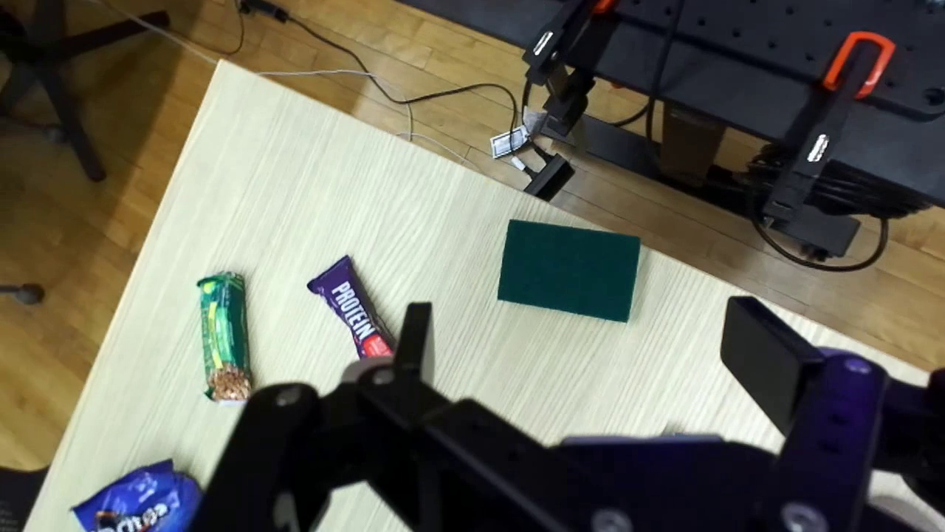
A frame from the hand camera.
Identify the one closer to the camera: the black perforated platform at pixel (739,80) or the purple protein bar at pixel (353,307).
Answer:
black perforated platform
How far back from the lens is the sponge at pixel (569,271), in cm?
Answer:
43.8
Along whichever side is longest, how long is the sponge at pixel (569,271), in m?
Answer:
0.111
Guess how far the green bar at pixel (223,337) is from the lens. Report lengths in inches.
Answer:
21.1
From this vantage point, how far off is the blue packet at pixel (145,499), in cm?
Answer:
53.7
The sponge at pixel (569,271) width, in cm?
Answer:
6.9
